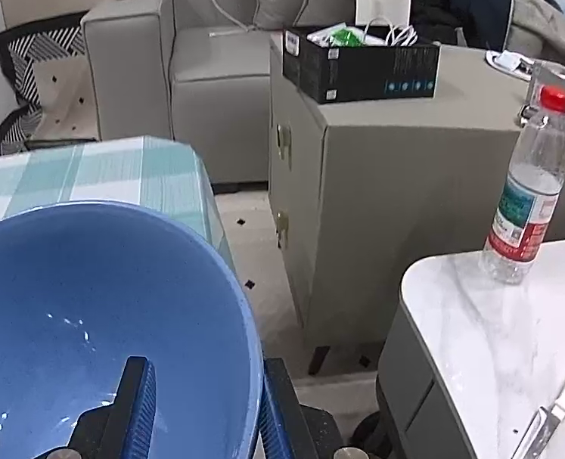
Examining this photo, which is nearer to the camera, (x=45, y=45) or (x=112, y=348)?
(x=112, y=348)

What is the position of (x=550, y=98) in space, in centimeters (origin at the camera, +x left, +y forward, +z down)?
(-26.9, 39.1, -13.0)

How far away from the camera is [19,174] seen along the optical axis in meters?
0.492

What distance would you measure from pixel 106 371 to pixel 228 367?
77 millimetres

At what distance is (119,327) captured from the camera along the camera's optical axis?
18.0cm

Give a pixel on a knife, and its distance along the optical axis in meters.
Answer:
(553, 417), 0.349 meters

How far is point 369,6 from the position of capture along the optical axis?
704mm

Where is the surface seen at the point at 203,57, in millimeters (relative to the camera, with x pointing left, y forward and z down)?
(196, 1156, -458)

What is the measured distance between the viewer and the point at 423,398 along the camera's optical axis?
1.422ft

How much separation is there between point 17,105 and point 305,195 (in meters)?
1.569

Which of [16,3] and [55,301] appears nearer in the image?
[55,301]

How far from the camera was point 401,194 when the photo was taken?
1.833ft

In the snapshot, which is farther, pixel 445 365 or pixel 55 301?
pixel 445 365

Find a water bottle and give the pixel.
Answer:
(530, 190)

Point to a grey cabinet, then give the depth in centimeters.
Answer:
(409, 175), 54.4 centimeters

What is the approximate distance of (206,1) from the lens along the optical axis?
57.89 inches

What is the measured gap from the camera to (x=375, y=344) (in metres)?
0.864

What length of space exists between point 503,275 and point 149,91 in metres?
0.870

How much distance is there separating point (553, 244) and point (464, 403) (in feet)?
1.055

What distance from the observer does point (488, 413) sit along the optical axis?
1.193ft
